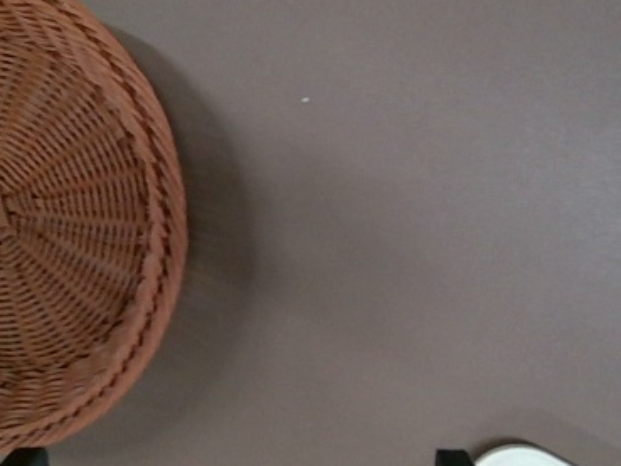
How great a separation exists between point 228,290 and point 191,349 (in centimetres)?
4.8

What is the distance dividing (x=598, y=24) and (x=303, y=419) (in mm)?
289

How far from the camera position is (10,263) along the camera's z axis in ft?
1.376

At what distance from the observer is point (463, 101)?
37.7 centimetres

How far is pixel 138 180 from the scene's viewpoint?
399 mm

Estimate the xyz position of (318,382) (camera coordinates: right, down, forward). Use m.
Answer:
(0.005, 0.095, 0.411)

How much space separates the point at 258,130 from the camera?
1.308 feet

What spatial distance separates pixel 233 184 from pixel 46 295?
0.142 meters

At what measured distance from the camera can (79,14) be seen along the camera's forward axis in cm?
35.1

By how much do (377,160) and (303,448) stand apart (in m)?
0.189

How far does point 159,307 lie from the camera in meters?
0.360

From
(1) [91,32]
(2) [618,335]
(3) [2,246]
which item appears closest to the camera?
(1) [91,32]

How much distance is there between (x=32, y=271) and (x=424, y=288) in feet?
0.817

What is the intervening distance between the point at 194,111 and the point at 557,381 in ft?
0.894

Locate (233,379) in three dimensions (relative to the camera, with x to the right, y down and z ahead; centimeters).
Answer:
(-5.0, 9.5, 42.1)

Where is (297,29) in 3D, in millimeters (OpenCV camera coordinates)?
(-8, -120, 388)

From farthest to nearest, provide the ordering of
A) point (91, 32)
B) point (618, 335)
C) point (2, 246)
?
point (2, 246) > point (618, 335) > point (91, 32)

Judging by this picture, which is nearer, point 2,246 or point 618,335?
point 618,335

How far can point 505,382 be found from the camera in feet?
1.284

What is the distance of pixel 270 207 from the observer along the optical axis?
40.3 centimetres

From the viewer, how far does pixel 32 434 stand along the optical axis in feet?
1.266

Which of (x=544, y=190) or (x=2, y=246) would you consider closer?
(x=544, y=190)

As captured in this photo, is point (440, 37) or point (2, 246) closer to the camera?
point (440, 37)
